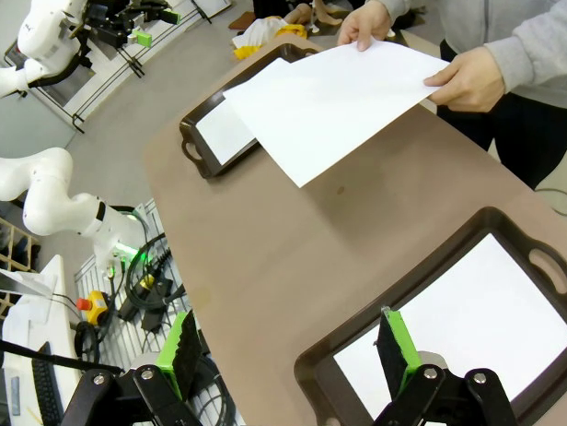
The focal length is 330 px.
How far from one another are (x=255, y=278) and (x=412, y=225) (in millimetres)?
284

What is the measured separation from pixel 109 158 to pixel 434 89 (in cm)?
315.6

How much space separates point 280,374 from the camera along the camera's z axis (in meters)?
0.48

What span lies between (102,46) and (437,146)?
13.646ft

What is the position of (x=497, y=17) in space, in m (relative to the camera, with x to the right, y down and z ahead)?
(0.356, -0.329, 0.400)

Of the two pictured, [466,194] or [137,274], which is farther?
[137,274]

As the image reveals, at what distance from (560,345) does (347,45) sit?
0.58m

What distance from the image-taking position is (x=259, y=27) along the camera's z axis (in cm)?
236.4

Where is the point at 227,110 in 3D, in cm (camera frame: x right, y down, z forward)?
(-14.7, -27.2, 84.2)

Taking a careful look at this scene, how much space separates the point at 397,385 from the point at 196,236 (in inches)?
24.78

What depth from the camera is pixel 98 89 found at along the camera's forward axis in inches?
143.38

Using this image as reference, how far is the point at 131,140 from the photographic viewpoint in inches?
111.82

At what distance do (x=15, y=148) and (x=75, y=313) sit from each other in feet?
12.84

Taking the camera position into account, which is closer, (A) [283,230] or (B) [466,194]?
(B) [466,194]

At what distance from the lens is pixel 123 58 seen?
3.53 metres

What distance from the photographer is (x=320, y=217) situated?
581mm

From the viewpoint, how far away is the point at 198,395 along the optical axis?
26.06 inches

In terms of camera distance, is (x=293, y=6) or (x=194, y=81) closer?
(x=293, y=6)

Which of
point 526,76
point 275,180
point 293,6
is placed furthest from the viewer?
point 293,6

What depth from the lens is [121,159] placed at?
2.77m

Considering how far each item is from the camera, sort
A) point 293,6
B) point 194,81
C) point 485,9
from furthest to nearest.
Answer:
point 194,81 → point 293,6 → point 485,9

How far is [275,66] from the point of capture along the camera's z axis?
84.1 cm

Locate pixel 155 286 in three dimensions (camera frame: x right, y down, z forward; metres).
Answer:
(-0.351, 0.199, 0.845)
